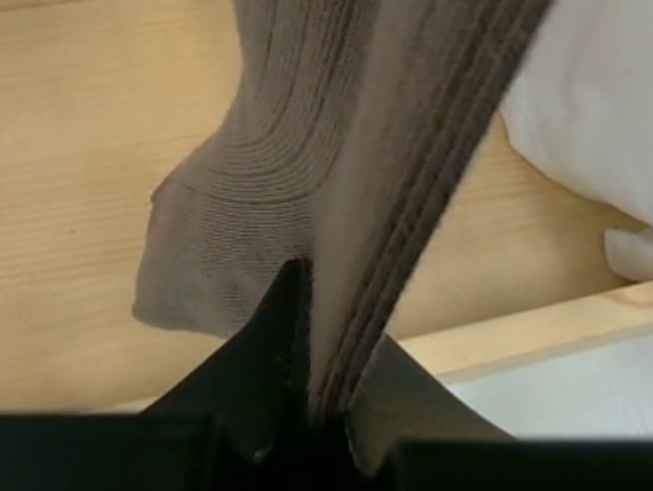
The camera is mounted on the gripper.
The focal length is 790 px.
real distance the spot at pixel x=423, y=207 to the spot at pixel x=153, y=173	29.2 centimetres
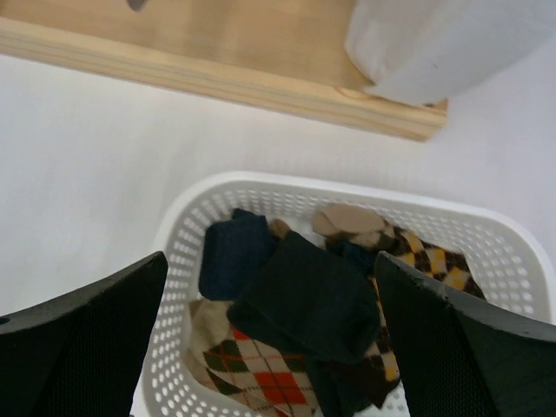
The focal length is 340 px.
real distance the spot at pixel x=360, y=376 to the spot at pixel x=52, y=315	29.4 centimetres
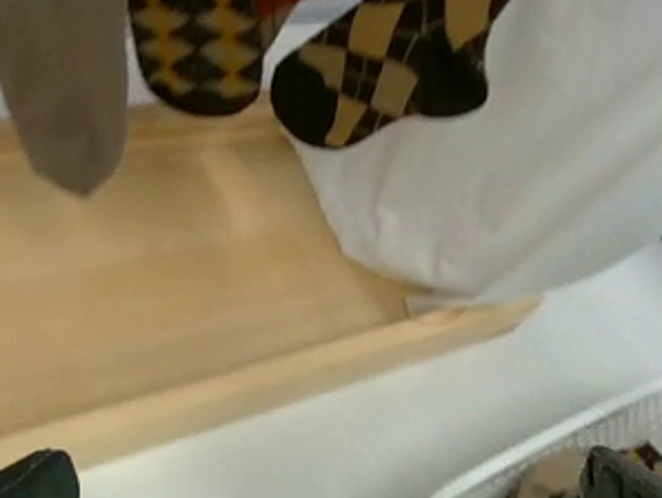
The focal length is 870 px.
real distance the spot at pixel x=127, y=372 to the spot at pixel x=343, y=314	17.6 centimetres
